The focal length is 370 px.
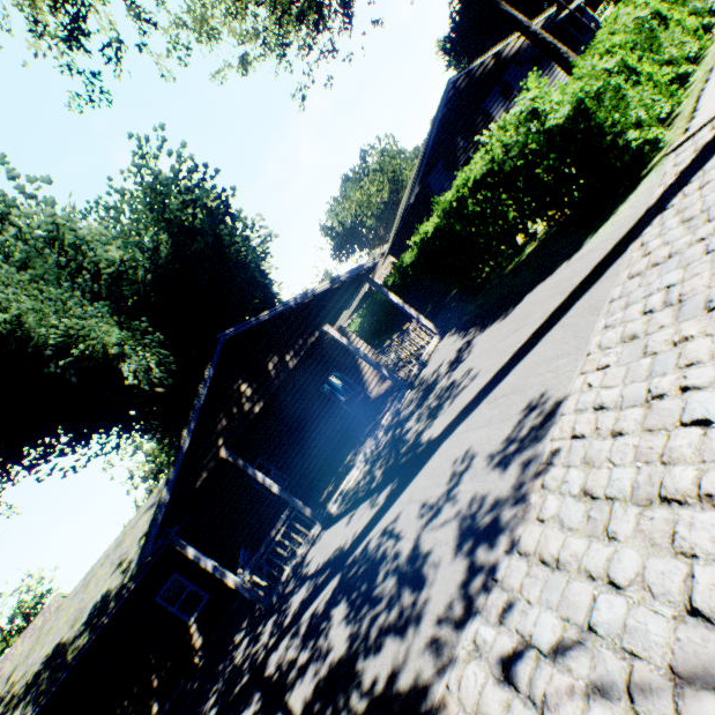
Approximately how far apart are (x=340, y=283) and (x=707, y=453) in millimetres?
11206

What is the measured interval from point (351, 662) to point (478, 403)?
4615 millimetres

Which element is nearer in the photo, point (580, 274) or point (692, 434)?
point (692, 434)

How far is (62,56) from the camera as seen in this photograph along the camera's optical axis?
14.0 metres

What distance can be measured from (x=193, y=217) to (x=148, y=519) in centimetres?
1435

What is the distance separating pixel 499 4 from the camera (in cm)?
1714

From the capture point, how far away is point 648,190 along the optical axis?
681 cm

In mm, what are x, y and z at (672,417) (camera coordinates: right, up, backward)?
(2810, -534, -3302)

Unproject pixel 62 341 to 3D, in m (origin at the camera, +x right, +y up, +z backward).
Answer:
(-13.64, 0.75, -17.07)

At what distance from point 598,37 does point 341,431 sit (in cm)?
1522

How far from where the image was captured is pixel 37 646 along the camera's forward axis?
48.4 feet

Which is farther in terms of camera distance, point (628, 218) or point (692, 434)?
point (628, 218)

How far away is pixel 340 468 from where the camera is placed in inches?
533

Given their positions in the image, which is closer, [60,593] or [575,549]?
[575,549]

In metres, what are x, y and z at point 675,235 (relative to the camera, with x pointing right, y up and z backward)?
(4.38, 1.69, -5.11)

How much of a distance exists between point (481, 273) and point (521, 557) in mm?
11544

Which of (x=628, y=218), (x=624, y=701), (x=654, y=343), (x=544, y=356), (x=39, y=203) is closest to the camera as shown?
(x=624, y=701)

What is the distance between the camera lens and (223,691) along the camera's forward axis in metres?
9.10

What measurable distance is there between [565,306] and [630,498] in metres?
4.32

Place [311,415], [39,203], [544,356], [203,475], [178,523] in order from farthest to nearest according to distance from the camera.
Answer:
[39,203], [311,415], [178,523], [203,475], [544,356]

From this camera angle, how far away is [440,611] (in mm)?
4340

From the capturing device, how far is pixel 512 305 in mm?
9166

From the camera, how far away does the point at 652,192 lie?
6627 millimetres
